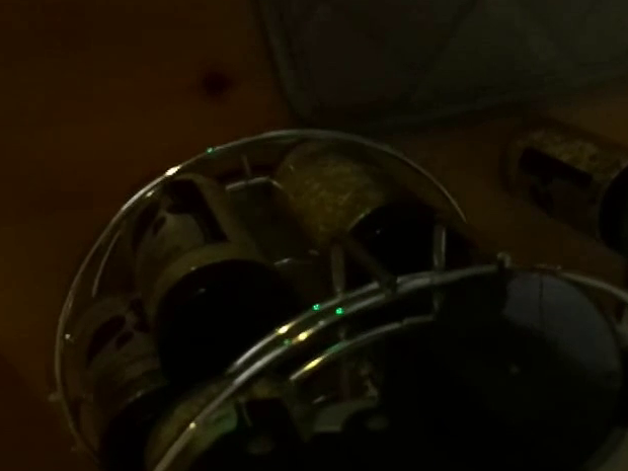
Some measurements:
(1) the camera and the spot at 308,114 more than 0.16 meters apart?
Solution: yes
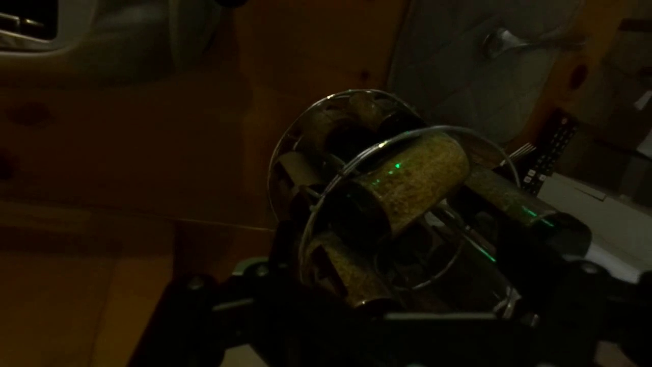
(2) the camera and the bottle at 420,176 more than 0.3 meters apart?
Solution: no
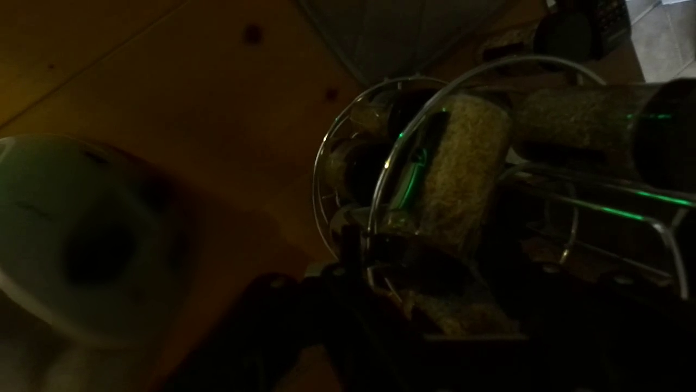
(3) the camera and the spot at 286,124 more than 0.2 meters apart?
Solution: yes
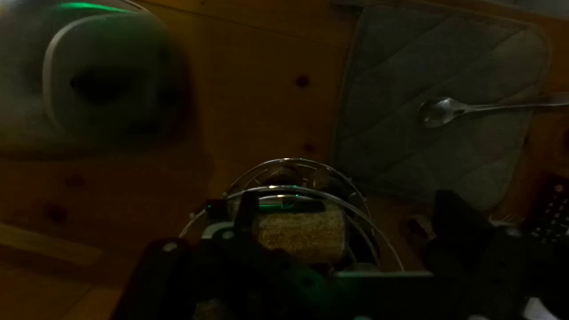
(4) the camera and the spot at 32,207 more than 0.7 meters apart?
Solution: no
